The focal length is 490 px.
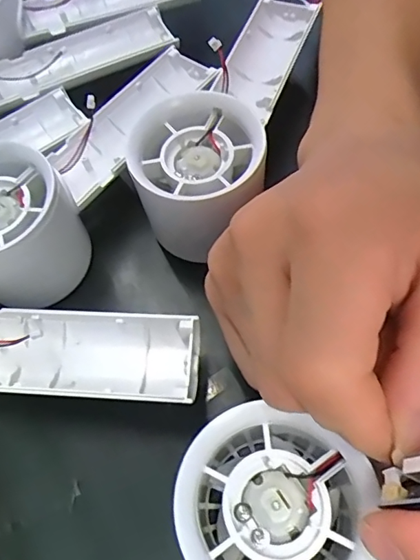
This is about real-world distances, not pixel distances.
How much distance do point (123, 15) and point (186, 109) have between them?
107mm

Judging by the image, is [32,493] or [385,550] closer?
[385,550]

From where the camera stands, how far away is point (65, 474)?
195 millimetres

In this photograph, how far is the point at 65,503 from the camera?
19.1cm

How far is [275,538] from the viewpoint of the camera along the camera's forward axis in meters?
0.144

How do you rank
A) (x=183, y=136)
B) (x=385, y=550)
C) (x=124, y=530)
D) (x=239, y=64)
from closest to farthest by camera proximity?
1. (x=385, y=550)
2. (x=124, y=530)
3. (x=183, y=136)
4. (x=239, y=64)

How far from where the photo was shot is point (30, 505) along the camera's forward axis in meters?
0.192

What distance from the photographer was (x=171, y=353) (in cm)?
19.2

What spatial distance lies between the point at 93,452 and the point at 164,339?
5.4 centimetres

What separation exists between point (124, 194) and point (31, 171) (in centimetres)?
6.1

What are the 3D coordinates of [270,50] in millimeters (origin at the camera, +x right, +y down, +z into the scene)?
(33, -124, 260)

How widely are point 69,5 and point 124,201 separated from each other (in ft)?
0.408

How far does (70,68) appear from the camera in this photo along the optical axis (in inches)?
10.62

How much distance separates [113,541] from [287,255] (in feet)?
0.433

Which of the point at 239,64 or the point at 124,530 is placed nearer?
the point at 124,530

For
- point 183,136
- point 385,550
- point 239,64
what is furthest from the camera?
point 239,64

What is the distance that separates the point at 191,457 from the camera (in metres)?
0.144

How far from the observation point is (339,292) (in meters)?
0.114

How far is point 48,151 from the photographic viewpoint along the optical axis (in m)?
0.228

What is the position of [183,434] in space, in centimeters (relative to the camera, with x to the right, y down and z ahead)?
(-1.1, 6.1, 19.4)

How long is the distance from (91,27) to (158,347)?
192 millimetres

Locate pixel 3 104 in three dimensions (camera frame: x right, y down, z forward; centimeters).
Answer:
(-10.8, -9.1, 24.8)

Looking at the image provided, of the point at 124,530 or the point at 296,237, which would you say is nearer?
the point at 296,237
